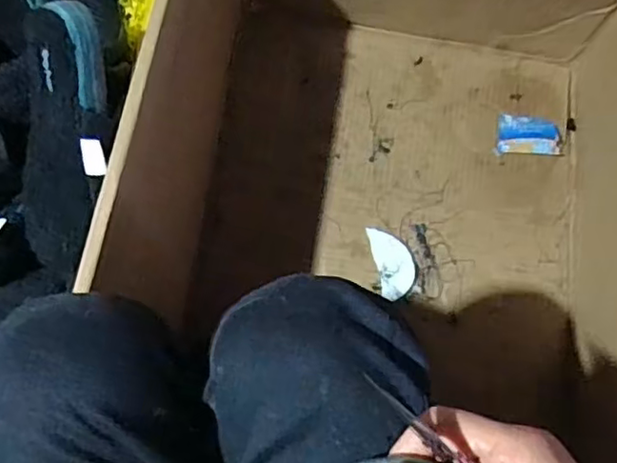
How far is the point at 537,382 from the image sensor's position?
706mm

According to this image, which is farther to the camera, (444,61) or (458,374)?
(444,61)

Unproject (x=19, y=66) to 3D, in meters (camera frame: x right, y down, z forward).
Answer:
(-0.246, -0.141, 0.525)

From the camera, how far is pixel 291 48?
0.79 m

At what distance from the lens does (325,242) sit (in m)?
0.75

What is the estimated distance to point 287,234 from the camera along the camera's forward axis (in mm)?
744

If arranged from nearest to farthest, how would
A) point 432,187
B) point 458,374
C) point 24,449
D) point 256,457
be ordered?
point 24,449, point 256,457, point 458,374, point 432,187

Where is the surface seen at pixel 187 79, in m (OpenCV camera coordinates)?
(-0.145, -0.182, 0.737)

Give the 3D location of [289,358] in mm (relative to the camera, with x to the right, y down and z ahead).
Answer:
(-9, 61, 296)

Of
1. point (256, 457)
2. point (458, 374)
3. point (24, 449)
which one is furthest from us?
point (458, 374)

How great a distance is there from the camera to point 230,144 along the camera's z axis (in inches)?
29.94

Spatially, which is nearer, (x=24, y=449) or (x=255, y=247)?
(x=24, y=449)

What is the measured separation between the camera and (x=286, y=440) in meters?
0.29

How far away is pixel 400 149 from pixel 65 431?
1.976 ft

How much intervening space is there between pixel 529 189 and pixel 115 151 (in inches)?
21.61

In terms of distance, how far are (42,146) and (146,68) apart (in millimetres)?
113

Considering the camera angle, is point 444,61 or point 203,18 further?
point 444,61

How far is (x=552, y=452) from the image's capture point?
0.823 ft

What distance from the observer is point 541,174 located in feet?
2.64

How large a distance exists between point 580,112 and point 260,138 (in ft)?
1.37

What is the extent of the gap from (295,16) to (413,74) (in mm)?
175

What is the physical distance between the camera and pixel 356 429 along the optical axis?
0.953ft

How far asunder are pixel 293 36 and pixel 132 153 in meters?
0.39
